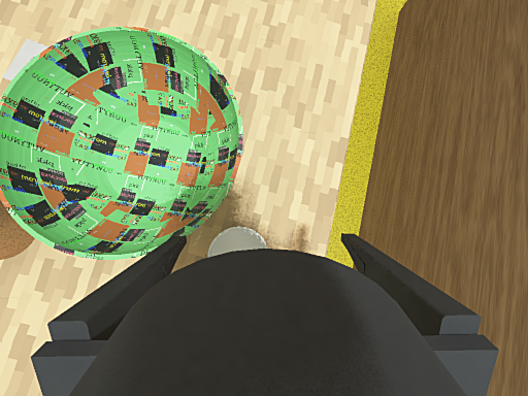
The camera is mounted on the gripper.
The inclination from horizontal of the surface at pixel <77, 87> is 58°.
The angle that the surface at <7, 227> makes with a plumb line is 1°.
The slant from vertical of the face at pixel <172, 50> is 14°.
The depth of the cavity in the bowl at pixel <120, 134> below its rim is 6.4 cm.
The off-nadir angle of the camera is 10°.
